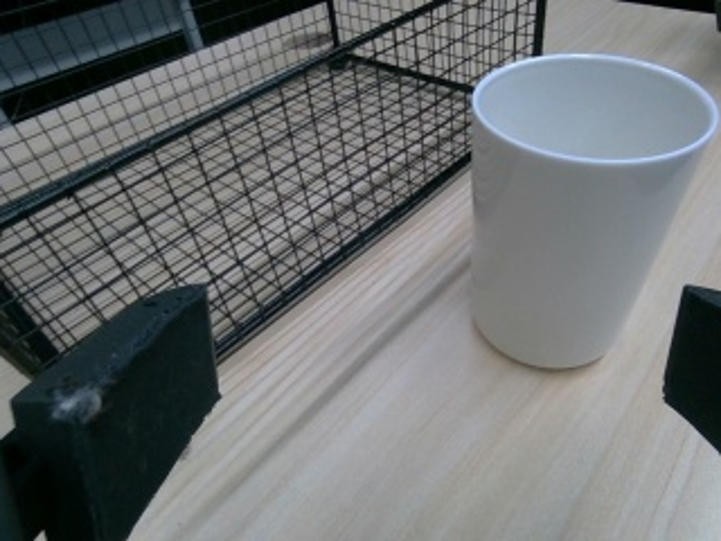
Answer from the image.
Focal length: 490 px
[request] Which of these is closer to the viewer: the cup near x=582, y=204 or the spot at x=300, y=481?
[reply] cup near x=582, y=204
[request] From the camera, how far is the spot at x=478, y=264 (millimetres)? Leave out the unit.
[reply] 183
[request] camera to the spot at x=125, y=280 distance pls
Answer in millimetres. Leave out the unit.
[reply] 264
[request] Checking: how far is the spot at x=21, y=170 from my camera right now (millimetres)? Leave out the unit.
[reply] 375
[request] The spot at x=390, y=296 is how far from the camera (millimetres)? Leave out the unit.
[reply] 234
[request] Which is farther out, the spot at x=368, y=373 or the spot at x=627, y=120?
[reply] spot at x=368, y=373
